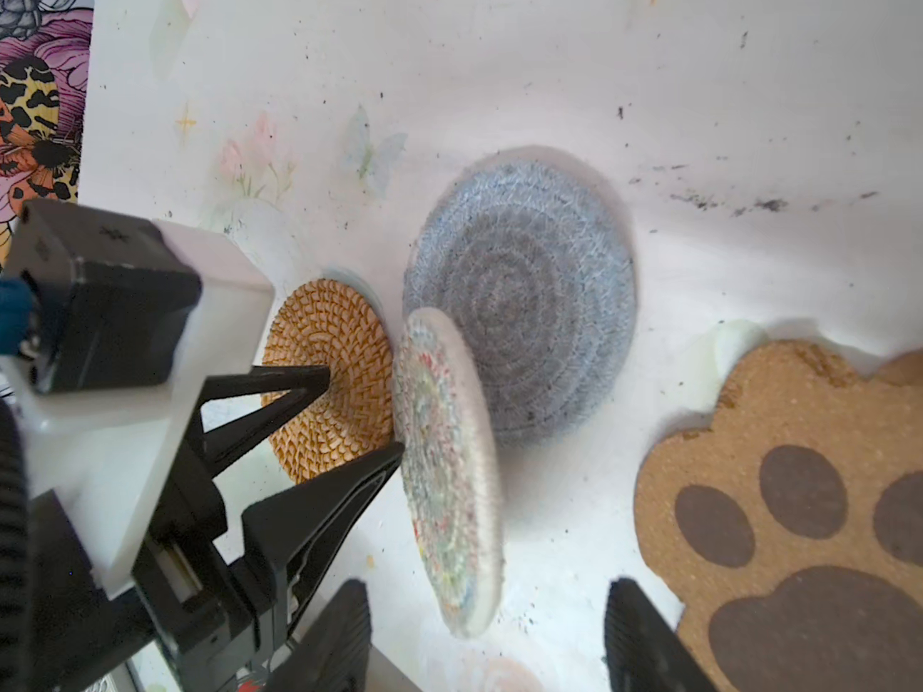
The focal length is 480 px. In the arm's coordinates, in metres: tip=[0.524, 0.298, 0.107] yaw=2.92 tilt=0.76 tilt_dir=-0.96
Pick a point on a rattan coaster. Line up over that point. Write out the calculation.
Rattan coaster: pixel (326, 323)
Going straight down, the gripper lands at: (626, 489)
Error right in the picture ≈ -0.153 m
Error up in the picture ≈ 0.057 m
Picture right, in the arm's axes = (cos(yaw), sin(yaw)) = (cos(2.92), sin(2.92)) = (-0.976, 0.220)
Picture up, in the arm's axes = (-sin(yaw), cos(yaw)) = (-0.220, -0.976)
Move = error right * picture right + error up * picture up = -0.153 * (-0.976, 0.220) + 0.057 * (-0.220, -0.976) = (0.137, -0.089) m
Goal = tip + move = (0.524, 0.298) + (0.137, -0.089) = (0.661, 0.209) m
Distance to move = sqrt(0.137^2 + (-0.089)^2) = 0.163 m
Lined up already (within 0.02 m)? 0.163 >= 0.02, so no
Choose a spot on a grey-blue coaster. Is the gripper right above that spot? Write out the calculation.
Grey-blue coaster: pixel (541, 302)
Going straight down, the gripper lands at: (626, 489)
Error right in the picture ≈ -0.030 m
Error up in the picture ≈ 0.062 m
Picture right, in the arm's axes = (cos(yaw), sin(yaw)) = (cos(2.92), sin(2.92)) = (-0.976, 0.220)
Picture up, in the arm's axes = (-sin(yaw), cos(yaw)) = (-0.220, -0.976)
Move = error right * picture right + error up * picture up = -0.030 * (-0.976, 0.220) + 0.062 * (-0.220, -0.976) = (0.016, -0.067) m
Goal = tip + move = (0.524, 0.298) + (0.016, -0.067) = (0.540, 0.231) m
Distance to move = sqrt(0.016^2 + (-0.067)^2) = 0.069 m
Lined up (within 0.02 m)? 0.069 >= 0.02, so no
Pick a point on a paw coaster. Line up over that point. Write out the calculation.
Paw coaster: pixel (889, 412)
Going straight down, the gripper lands at: (626, 489)
Error right in the picture ≈ 0.070 m
Error up in the picture ≈ 0.031 m
Picture right, in the arm's axes = (cos(yaw), sin(yaw)) = (cos(2.92), sin(2.92)) = (-0.976, 0.220)
Picture up, in the arm's axes = (-sin(yaw), cos(yaw)) = (-0.220, -0.976)
Move = error right * picture right + error up * picture up = 0.070 * (-0.976, 0.220) + 0.031 * (-0.220, -0.976) = (-0.075, -0.015) m
Goal = tip + move = (0.524, 0.298) + (-0.075, -0.015) = (0.449, 0.283) m
Distance to move = sqrt((-0.075)^2 + (-0.015)^2) = 0.076 m
Lined up already (within 0.02 m)? 0.076 >= 0.02, so no
